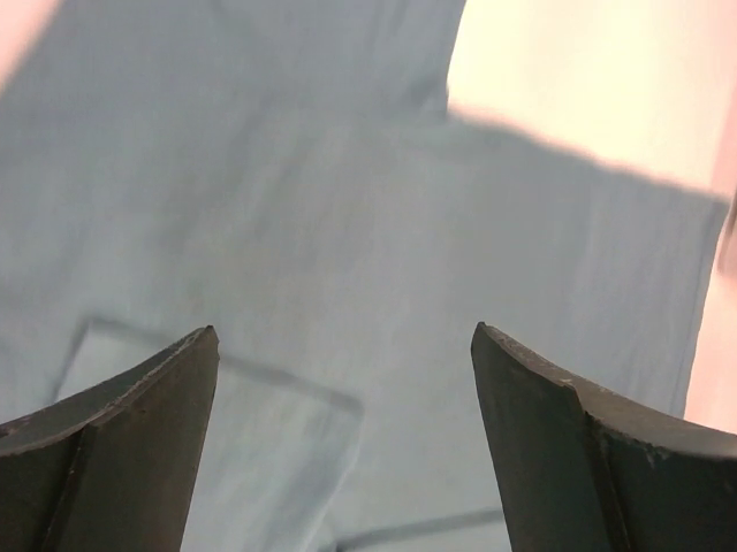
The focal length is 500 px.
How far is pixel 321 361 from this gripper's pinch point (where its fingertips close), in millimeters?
192

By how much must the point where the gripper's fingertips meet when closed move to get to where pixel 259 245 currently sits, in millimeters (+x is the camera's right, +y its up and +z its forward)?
(-61, 38, 159)

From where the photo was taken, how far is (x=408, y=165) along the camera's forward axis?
35.1 cm

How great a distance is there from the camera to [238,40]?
0.951 ft

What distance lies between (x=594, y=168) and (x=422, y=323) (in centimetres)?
21.5

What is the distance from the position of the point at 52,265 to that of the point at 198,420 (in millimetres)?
184

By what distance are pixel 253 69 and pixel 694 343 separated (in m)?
0.521

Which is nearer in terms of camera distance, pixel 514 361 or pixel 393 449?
pixel 514 361

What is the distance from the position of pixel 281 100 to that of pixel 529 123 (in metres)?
0.204

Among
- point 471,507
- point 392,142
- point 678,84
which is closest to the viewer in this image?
point 392,142

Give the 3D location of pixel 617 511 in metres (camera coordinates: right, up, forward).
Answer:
(0.036, -0.034, 0.072)

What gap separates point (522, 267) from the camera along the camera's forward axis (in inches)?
16.15

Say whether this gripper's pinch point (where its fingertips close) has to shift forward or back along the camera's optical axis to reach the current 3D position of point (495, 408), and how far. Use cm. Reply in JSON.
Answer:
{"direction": "back", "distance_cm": 2.1}

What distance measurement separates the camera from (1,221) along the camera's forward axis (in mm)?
245

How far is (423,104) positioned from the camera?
1.155ft

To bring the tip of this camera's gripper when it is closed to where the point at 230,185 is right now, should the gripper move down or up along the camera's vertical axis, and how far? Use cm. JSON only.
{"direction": "up", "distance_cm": 7.3}

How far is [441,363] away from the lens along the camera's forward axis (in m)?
0.383

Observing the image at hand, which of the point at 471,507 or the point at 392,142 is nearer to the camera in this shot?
the point at 392,142

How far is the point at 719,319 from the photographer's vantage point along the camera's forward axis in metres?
0.557

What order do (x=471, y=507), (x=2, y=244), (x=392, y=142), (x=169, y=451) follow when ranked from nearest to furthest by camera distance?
(x=169, y=451) → (x=2, y=244) → (x=392, y=142) → (x=471, y=507)

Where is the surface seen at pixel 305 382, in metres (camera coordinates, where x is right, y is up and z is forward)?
(-0.042, -0.071, 0.332)

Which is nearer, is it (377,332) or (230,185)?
(230,185)

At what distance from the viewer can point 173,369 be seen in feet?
0.358

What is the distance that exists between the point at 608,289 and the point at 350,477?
28.9cm

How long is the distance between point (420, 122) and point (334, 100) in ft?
0.220

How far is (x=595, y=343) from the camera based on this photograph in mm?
463

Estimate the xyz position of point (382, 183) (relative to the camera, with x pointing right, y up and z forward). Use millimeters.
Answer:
(9, 63, 343)
